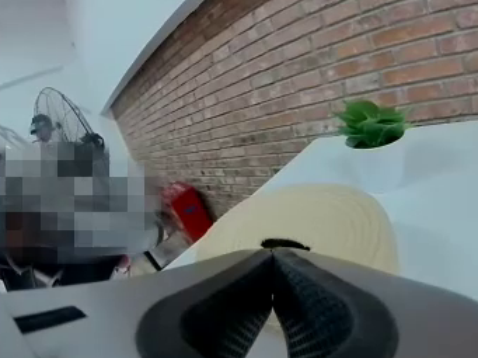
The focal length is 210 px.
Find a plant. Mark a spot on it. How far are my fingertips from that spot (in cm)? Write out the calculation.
Where the fingertips would meet: pixel (258, 248), depth ≈ 10.7 cm
Plant: pixel (373, 125), depth ≈ 32.1 cm
Ahead = object depth - fingertip depth = 32.1 - 10.7 = 21.4 cm
Right of the fingertips ≈ 17.1 cm
Down from the fingertips ≈ -9.0 cm
Total distance = sqrt(ahead^2 + right^2 + down^2) = sqrt(21.4^2 + 17.1^2 + (-9.0)^2) = 28.8 cm
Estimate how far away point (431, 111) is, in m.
0.540
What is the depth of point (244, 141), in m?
1.045
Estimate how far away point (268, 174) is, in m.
1.044
